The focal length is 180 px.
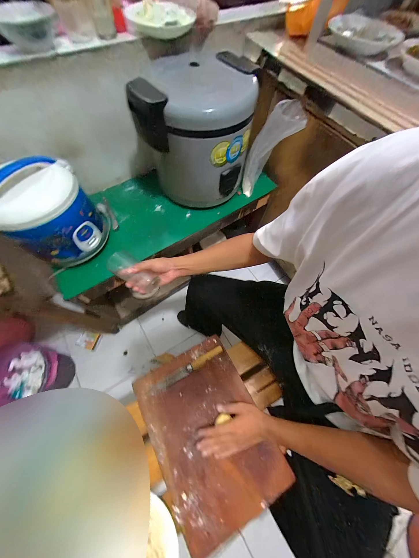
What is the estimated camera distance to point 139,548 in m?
0.398

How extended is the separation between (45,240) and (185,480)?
2.400 ft

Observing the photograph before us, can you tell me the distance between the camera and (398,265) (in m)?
0.185

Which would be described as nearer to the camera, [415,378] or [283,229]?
[415,378]

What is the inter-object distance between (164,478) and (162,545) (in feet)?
0.339

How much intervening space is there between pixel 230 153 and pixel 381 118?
1.532 feet

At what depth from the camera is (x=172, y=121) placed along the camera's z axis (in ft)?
1.582

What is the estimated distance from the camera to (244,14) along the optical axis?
1.907 feet

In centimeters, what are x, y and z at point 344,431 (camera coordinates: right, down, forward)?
(25.3, 28.7, 33.4)

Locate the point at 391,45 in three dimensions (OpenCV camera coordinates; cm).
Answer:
(50.2, -64.5, 49.1)

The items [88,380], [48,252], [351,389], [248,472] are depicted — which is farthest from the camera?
[88,380]

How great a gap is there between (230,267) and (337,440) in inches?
15.86

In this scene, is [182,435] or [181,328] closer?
[182,435]

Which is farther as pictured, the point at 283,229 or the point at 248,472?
the point at 248,472

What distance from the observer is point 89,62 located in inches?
18.17

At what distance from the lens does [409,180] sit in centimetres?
17.0

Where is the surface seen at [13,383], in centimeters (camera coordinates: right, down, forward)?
(-87.5, 47.0, 79.8)

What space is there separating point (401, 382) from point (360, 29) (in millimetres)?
925

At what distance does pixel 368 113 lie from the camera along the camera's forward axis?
1.777 ft

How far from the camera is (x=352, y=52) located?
1.642ft

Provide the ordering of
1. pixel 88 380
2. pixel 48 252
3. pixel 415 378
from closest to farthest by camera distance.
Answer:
1. pixel 415 378
2. pixel 48 252
3. pixel 88 380

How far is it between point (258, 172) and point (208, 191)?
244 millimetres

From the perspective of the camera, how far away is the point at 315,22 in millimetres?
509
